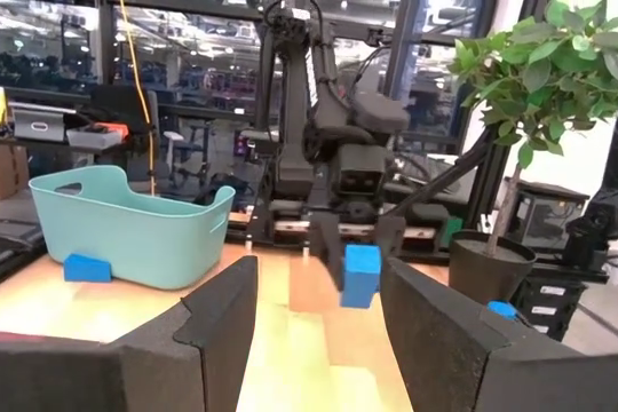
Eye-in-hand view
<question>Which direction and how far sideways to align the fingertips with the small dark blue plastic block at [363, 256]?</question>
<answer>Right by 6.9 centimeters.</answer>
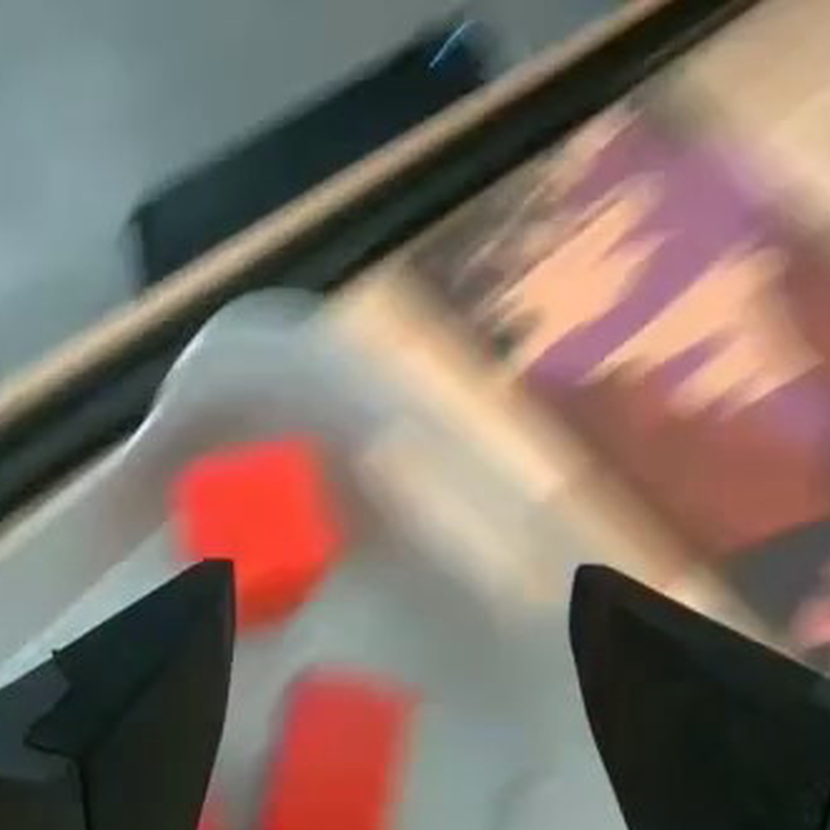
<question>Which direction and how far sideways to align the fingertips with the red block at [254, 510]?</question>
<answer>Left by 2.8 centimeters.</answer>
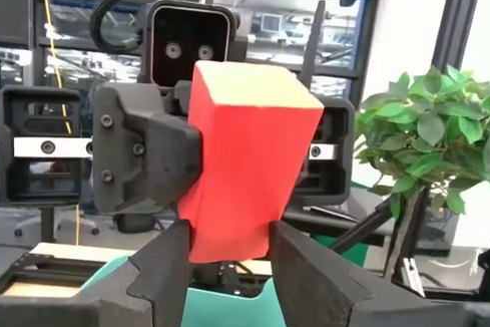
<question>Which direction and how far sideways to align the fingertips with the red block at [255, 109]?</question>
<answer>Right by 0.4 centimeters.</answer>
